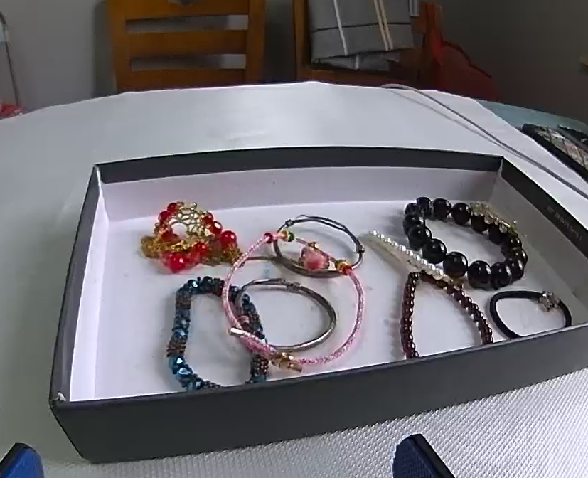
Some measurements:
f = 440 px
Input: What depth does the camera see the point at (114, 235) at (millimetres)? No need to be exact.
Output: Approx. 247 millimeters.
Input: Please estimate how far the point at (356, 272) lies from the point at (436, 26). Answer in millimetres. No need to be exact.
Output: Approx. 1132 millimeters.
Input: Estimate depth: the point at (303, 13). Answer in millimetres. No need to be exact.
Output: Approx. 1063 millimeters.
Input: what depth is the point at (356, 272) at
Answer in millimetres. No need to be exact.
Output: Approx. 235 millimeters.
